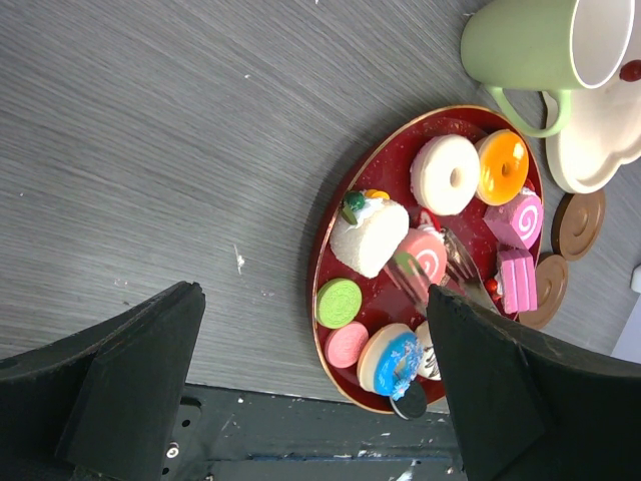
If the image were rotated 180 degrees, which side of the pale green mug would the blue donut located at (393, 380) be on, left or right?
right

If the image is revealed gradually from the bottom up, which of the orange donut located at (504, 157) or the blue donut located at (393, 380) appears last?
the orange donut

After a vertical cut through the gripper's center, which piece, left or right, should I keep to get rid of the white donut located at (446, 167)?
left

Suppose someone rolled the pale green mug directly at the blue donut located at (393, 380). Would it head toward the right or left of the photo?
left

